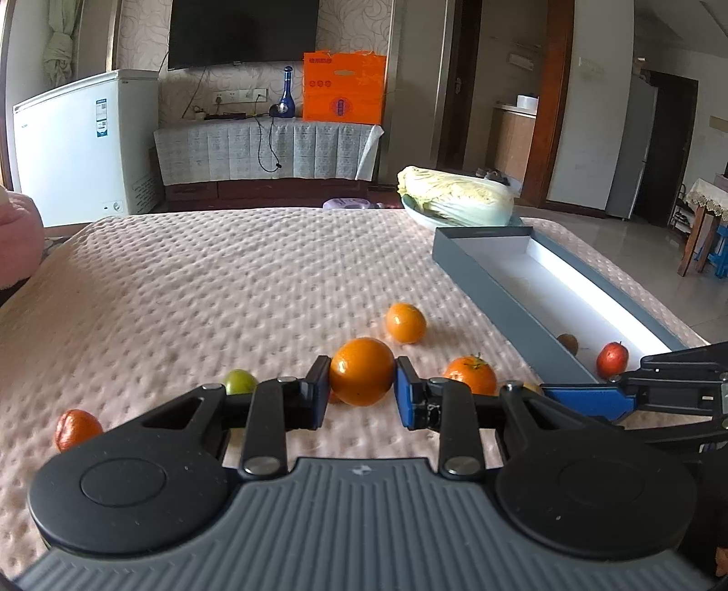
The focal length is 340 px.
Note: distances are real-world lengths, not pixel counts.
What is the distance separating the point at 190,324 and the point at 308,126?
1556 mm

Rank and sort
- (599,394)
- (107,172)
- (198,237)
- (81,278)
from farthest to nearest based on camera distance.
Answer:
(107,172), (198,237), (81,278), (599,394)

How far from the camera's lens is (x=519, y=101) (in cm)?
277.0

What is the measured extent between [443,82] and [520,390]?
229.1 cm

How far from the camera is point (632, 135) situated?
7.277 feet

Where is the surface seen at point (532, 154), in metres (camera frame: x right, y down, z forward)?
(1.432, -1.106, 2.464)

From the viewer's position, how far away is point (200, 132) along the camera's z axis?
151.1cm

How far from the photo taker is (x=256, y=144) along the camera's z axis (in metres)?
1.60

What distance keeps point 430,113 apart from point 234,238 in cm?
197.3

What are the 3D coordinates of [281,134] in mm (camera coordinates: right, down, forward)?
(-414, -773, 1587)

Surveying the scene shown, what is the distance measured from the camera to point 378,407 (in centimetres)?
22.9

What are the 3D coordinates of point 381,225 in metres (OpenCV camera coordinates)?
(0.030, -0.091, 0.515)

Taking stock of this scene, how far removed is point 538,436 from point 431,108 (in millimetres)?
2286

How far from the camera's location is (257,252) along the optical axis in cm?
41.6

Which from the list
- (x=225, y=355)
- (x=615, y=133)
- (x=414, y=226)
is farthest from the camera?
(x=615, y=133)

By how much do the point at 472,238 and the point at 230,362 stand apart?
0.34 meters

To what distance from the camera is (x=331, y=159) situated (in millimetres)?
1703

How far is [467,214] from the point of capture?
0.50 meters

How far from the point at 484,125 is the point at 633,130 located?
164.9cm

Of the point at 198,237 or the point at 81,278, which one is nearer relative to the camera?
the point at 81,278

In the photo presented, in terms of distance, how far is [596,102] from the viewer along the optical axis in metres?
2.02

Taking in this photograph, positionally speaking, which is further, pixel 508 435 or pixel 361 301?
pixel 361 301

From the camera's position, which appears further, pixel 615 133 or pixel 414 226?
pixel 615 133
